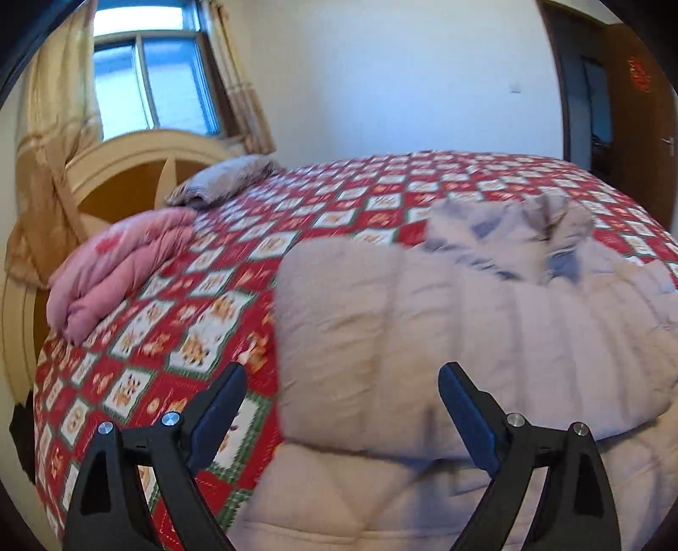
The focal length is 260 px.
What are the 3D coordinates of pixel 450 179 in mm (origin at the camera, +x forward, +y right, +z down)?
(653, 312, -323)

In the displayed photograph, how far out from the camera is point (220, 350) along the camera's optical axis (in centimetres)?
28.4

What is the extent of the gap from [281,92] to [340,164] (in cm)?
124.1

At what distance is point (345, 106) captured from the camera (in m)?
1.678

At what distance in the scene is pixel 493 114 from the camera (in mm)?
1413

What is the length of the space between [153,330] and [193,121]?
1.696 m

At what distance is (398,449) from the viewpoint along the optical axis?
0.123m

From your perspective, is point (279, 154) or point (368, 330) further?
point (279, 154)

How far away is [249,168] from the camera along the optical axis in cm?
116.8

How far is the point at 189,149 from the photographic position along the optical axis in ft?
3.625

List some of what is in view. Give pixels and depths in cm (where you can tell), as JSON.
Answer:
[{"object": "headboard", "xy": [126, 169]}, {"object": "folded pink quilt", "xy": [114, 271]}, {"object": "pillow", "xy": [224, 178], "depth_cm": 102.9}, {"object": "red patchwork bedspread", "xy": [178, 339], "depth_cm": 31.7}, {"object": "pale quilted coat", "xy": [466, 339]}]

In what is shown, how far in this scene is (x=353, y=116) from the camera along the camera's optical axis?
67.71 inches

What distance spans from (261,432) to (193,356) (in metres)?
0.152

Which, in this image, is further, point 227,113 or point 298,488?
point 227,113

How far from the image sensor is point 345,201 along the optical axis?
2.057 feet

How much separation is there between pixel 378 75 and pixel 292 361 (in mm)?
2155

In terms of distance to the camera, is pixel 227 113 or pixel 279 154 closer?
pixel 227 113

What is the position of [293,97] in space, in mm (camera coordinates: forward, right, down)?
(1670, -397, -1582)
